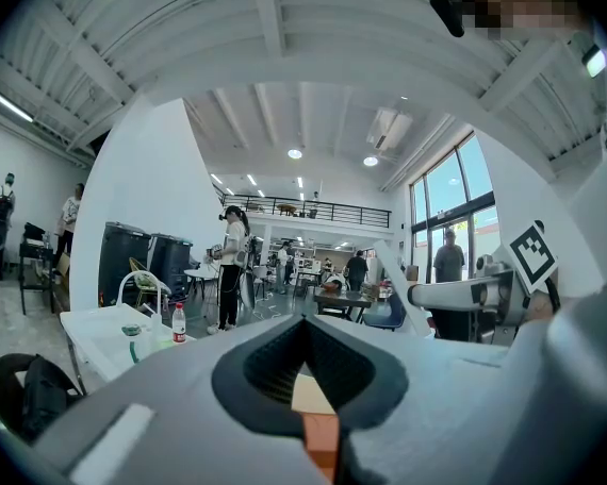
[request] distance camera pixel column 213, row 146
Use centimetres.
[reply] Around 654.8 cm.
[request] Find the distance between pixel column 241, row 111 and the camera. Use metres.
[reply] Around 4.738 m.
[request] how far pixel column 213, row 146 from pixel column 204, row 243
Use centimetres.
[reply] Around 598.6 cm.
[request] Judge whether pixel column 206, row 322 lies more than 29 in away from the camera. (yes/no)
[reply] Yes.
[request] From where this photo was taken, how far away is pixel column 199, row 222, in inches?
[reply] Around 130.4 in.
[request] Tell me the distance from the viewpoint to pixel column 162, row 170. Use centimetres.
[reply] Around 197.1 cm.
